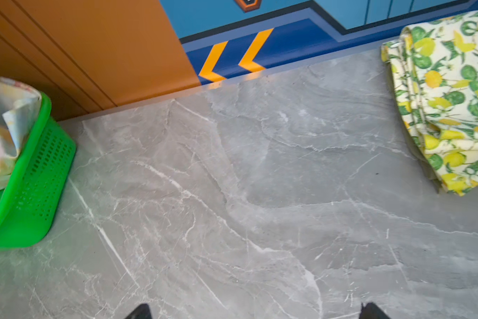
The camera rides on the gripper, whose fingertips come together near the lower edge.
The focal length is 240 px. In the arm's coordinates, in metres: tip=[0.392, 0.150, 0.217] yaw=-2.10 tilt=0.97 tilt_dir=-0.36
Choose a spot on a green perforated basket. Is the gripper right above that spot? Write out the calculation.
Green perforated basket: at (8, 220)
Going straight down, the gripper lands at: (299, 317)
Offset right in the picture ≈ -0.391 m
Offset up in the picture ≈ 0.106 m
Picture right, in the arm's axes = (cos(yaw), sin(yaw)) = (cos(-2.10), sin(-2.10)) = (-0.505, -0.863)
Picture up, in the arm's axes = (-sin(yaw), cos(yaw)) = (0.863, -0.505)
Move = offset right × picture right + offset up × picture up = -0.391 × (-0.505, -0.863) + 0.106 × (0.863, -0.505) = (0.289, 0.284) m
Target = tip + move = (0.392, 0.150) + (0.289, 0.284) = (0.681, 0.434) m
Distance to move = √(0.289² + 0.284²) = 0.405 m
Lined up (within 0.02 m)? 0.405 ≥ 0.02, so no
